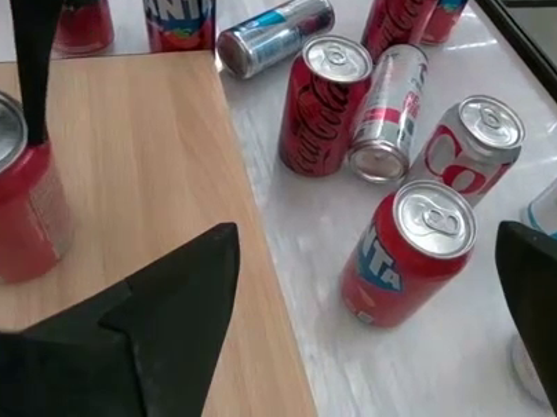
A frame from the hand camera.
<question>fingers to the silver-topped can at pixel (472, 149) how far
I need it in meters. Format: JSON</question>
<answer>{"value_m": 0.239}</answer>
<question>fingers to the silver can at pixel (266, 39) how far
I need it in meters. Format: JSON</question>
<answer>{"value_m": 0.387}</answer>
